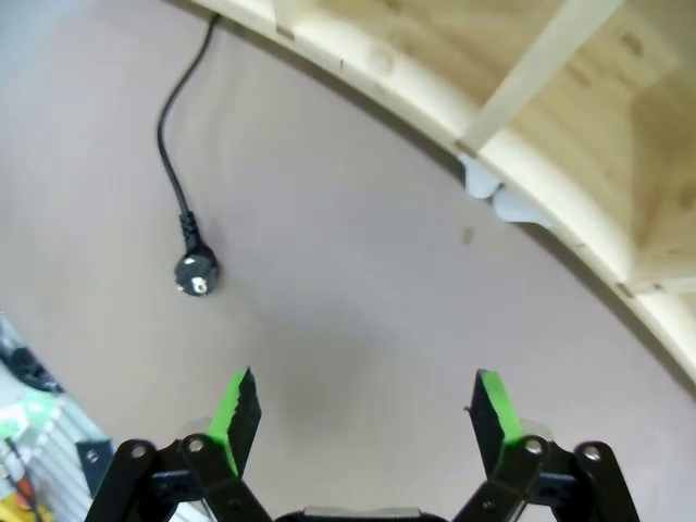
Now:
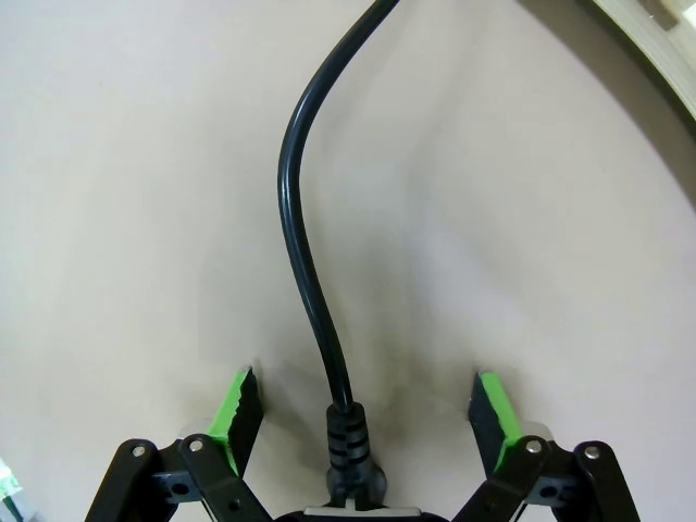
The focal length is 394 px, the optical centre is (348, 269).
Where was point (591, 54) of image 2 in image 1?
[291, 61]
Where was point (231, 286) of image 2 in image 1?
[145, 187]
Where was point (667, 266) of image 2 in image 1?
[341, 140]
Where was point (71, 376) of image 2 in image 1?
[73, 253]
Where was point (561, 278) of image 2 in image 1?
[277, 156]
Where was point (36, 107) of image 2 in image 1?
[50, 135]
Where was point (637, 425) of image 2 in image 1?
[347, 220]
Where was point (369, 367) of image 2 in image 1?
[200, 206]
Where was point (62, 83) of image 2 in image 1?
[64, 123]
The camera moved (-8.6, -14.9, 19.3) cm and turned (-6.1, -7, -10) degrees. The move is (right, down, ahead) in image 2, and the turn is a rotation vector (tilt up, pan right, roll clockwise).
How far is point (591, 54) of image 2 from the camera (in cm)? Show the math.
Same point in image 1: (291, 61)
Lens distortion: too large to triangulate
Estimated depth ≈ 13.7 cm
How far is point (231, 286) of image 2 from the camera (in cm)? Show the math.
Same point in image 1: (145, 187)
Lens distortion: too large to triangulate
Estimated depth ≈ 14.9 cm
